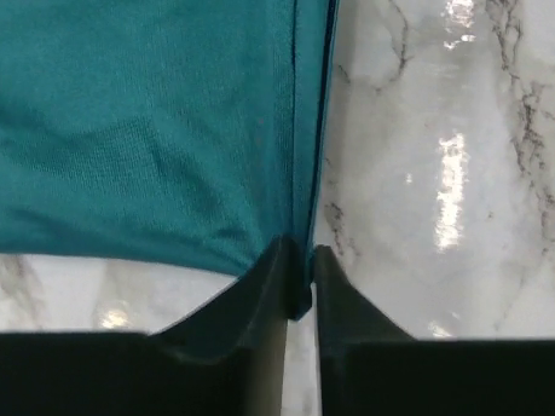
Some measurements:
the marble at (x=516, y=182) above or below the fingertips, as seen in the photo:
above
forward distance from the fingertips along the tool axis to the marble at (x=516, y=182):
37 millimetres
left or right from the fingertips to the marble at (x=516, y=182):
right
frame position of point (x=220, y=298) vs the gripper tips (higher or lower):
lower
